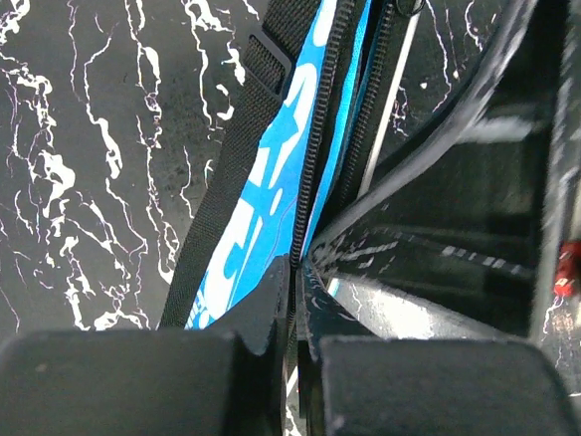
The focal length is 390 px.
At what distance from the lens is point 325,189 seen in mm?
137

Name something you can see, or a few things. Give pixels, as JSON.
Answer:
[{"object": "blue cover", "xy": [277, 171]}]

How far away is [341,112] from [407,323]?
10.04 inches

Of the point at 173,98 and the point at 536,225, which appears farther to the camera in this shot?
the point at 173,98

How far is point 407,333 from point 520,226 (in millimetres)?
253

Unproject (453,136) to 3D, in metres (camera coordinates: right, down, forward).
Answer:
(0.042, -0.021, 0.100)

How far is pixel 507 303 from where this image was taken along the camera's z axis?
0.359ft

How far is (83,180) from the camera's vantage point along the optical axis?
1.127 ft

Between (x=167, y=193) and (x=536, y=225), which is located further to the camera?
(x=167, y=193)

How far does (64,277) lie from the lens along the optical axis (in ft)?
1.165

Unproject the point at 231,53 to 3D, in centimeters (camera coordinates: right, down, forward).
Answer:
(-4.9, -13.7, 32.2)

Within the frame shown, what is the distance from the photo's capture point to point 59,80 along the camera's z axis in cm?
33.5

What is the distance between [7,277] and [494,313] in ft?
1.332

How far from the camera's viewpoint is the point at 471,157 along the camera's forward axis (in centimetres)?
10.3

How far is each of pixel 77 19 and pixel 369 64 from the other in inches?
12.29

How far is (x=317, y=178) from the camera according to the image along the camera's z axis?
134 mm

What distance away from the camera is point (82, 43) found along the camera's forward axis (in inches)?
13.01
